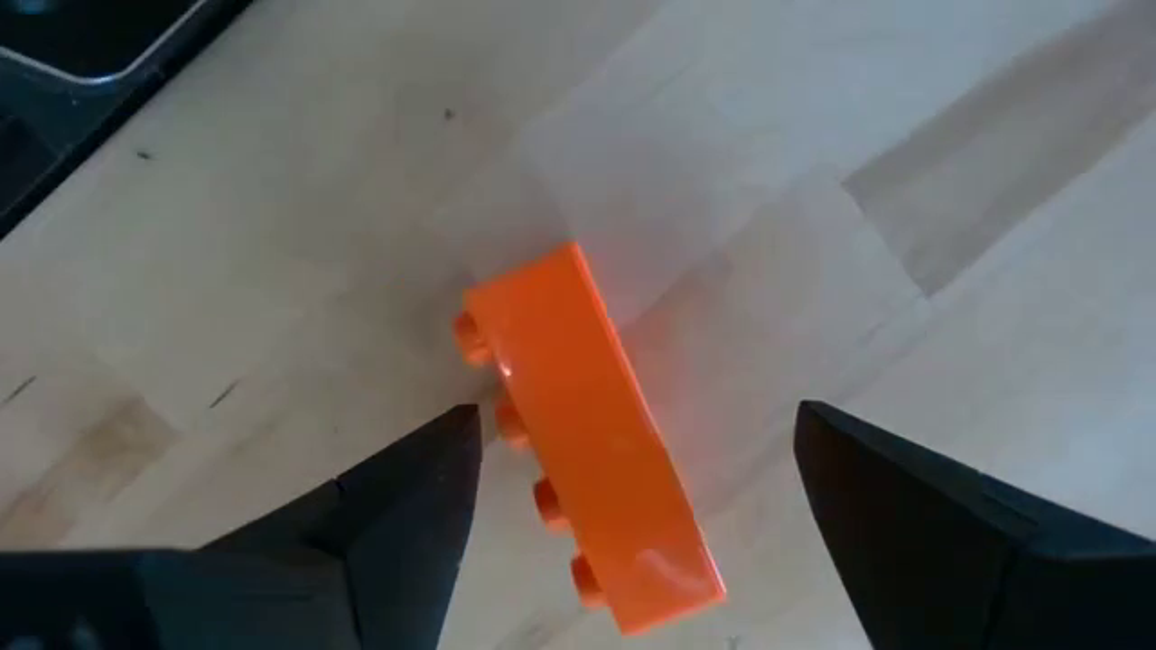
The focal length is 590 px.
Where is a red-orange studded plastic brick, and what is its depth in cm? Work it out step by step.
Pixel: (531, 327)
Edges: (543, 466), (651, 419)
Apparent size = √((651 - 543)² + (466 - 419)²) = 118 px
Physical size ≈ 1.9 cm
Distance = focal length · physical size / apparent size = 590 · 1.9 / 118 = 9.5 cm
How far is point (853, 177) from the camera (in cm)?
12.2
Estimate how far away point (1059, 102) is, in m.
0.122
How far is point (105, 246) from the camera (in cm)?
11.6
